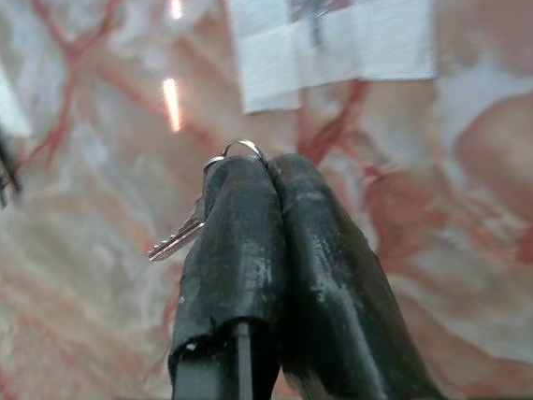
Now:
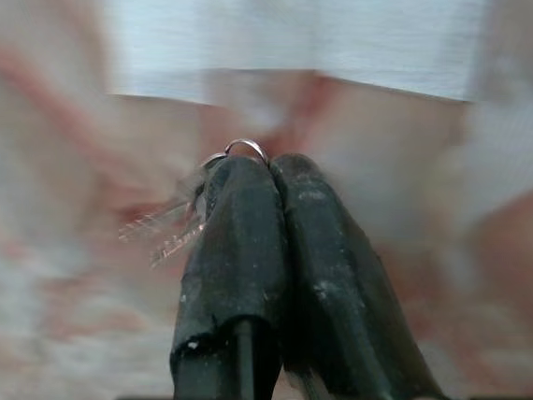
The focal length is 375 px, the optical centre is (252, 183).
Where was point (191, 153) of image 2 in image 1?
[287, 139]
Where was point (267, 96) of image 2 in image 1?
[331, 97]
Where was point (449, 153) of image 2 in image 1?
[433, 109]
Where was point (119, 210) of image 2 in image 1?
hidden
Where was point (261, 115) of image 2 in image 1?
[328, 108]
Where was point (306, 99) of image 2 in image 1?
[353, 95]
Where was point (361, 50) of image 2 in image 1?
[378, 65]
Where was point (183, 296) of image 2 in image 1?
on the gripper
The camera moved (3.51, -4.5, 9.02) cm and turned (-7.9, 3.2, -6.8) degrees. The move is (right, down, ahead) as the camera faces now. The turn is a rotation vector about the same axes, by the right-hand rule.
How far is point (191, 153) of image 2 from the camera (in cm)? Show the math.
Match in image 1: (287, 139)
Lens distortion: small
Without the rotation = (287, 139) rotated by (7.9, -3.2, 6.8) degrees = (275, 89)
Parallax in x = 275 − 191 = 84 px
Pixels from centre = 275 − 252 = 23 px
Depth = (focal length × move right − pixels from centre × move ahead) / parallax = (375 × 3.51 − 23 × 9.02) / 84 = (1316.25 − 207.46) / 84 = 1108.79 / 84 = 13.2 cm
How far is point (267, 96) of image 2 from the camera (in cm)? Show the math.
Match in image 1: (331, 97)
Lens distortion: small
Without the rotation = (331, 97) rotated by (7.9, -3.2, 6.8) degrees = (325, 51)
Parallax in x = 325 − 267 = 58 px
Pixels from centre = 325 − 252 = 73 px
Depth = (focal length × move right − pixels from centre × move ahead) / parallax = (375 × 3.51 − 73 × 9.02) / 58 = (1316.25 − 658.46) / 58 = 657.79 / 58 = 11.3 cm
